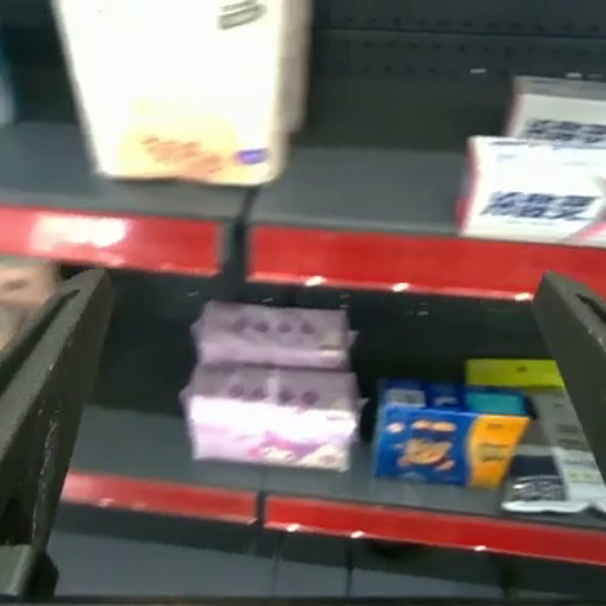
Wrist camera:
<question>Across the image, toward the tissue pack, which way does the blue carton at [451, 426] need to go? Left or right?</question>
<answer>left</answer>
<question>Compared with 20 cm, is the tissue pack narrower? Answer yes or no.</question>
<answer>Yes.</answer>
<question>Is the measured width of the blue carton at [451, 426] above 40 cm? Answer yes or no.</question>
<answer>No.</answer>
